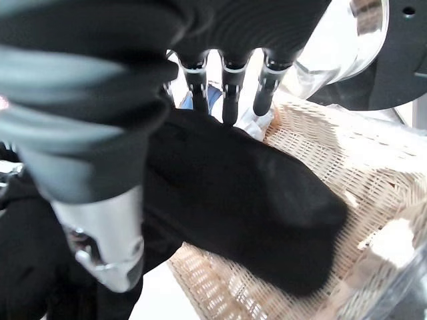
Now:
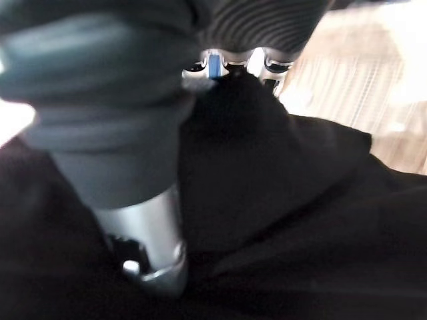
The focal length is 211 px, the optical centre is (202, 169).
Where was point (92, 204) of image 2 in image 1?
on the gripper
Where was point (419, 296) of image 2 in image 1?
out of view
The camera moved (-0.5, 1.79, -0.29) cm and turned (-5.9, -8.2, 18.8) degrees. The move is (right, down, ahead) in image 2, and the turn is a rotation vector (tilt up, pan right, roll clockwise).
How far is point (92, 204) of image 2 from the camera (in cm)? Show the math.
Same point in image 1: it moves with the camera, so can't triangulate
Estimated depth ≈ 7.7 cm
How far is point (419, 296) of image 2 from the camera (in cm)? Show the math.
Same point in image 1: out of view, so can't triangulate
Estimated depth ≈ 9.0 cm
